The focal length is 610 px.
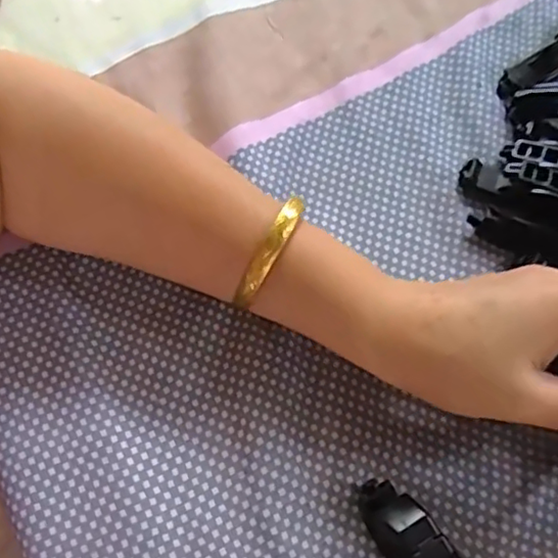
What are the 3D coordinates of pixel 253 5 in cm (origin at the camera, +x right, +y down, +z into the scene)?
(-1.7, -16.2, 38.4)

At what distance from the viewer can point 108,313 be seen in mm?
289

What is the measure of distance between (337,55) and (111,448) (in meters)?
0.26

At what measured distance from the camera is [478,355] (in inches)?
9.34

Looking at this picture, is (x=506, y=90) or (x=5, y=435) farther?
(x=506, y=90)

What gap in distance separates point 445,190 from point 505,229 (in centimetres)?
3.6

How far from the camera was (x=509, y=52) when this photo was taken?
1.284ft

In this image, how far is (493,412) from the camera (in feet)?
0.80

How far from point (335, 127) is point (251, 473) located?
0.20 meters

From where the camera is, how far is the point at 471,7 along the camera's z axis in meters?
0.40

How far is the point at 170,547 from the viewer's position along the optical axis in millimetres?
244

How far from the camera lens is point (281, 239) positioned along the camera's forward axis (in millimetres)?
255

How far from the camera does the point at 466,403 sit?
0.24m

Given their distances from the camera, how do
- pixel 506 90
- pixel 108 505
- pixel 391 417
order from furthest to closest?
pixel 506 90
pixel 391 417
pixel 108 505

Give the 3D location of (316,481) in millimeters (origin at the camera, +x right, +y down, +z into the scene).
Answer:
(16, 89, 264)

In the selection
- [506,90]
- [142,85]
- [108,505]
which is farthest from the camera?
[506,90]

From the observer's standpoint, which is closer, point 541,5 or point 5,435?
point 5,435

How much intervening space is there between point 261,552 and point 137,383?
0.09m

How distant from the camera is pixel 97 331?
0.929 ft

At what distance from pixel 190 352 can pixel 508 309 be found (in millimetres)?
134

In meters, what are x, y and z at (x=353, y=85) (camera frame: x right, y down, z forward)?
(0.040, -0.108, 0.367)

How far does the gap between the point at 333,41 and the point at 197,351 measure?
209mm
